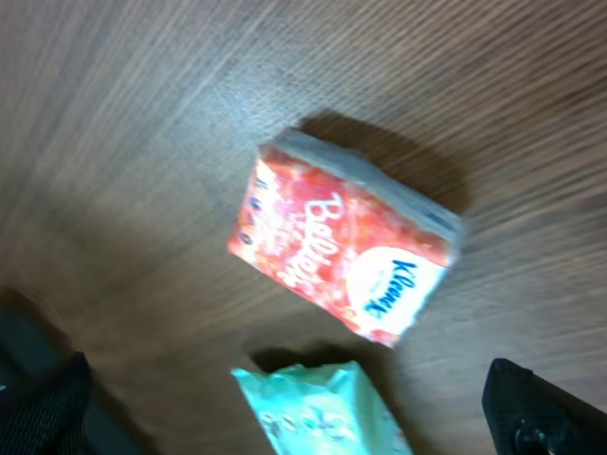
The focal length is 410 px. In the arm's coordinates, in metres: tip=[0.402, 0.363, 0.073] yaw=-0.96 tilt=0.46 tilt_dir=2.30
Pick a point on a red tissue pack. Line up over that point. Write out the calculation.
Red tissue pack: pixel (344, 247)
Going straight down, the gripper lands at: (358, 263)
Offset right in the image: about -0.005 m
Offset up in the image: about 0.005 m
Image right, in the arm's axes = (cos(yaw), sin(yaw)) = (cos(-0.96), sin(-0.96)) = (0.574, -0.819)
Image up, in the arm's axes = (-sin(yaw), cos(yaw)) = (0.819, 0.574)
Move = offset right * image right + offset up * image up = -0.005 * (0.574, -0.819) + 0.005 * (0.819, 0.574) = (0.001, 0.007) m
Target = tip + move = (0.402, 0.363) + (0.001, 0.007) = (0.403, 0.370) m
Distance to move = sqrt(0.001^2 + 0.007^2) = 0.007 m
Lined up already (within 0.02 m)? 0.007 < 0.02, so yes
